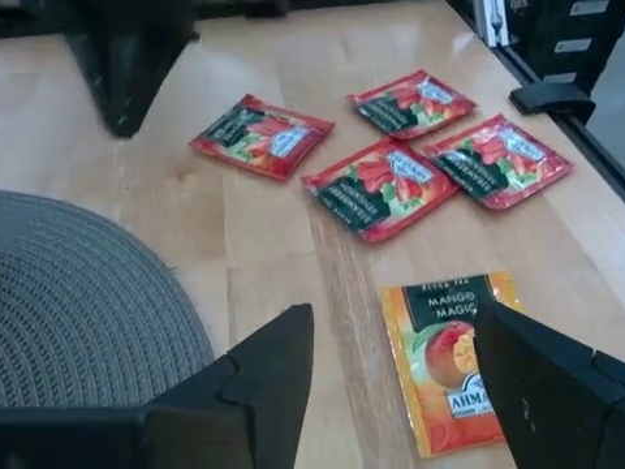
farther from camera (the spot at pixel [483, 116] vs the orange-yellow mango sachet at [448, 358])	The spot at pixel [483, 116]
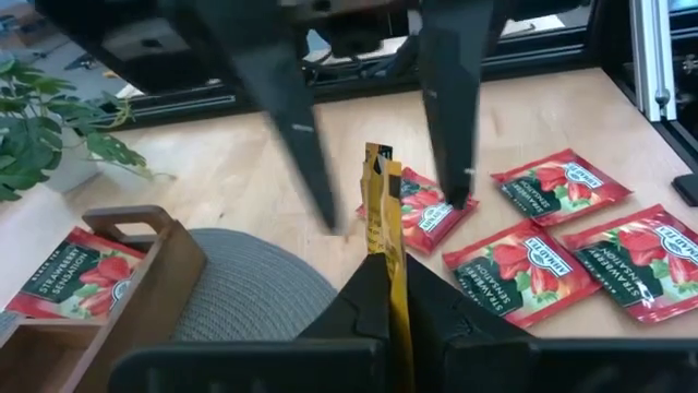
farther from camera (the red sachets at [513, 262] vs the spot at pixel [482, 50])	The red sachets at [513, 262]
